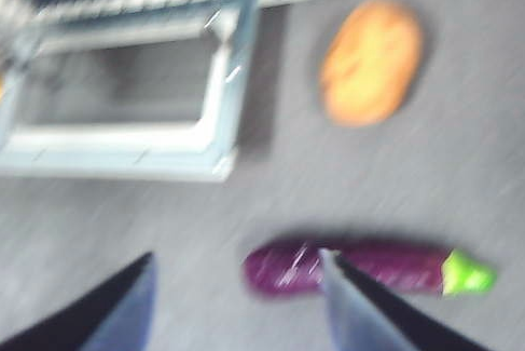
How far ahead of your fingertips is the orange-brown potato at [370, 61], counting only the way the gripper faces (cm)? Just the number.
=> 23.4
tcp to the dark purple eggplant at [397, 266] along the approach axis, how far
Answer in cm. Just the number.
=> 16.5
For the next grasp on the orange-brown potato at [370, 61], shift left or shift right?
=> right
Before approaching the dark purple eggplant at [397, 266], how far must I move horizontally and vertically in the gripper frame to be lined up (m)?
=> 0.101 right / 0.106 down
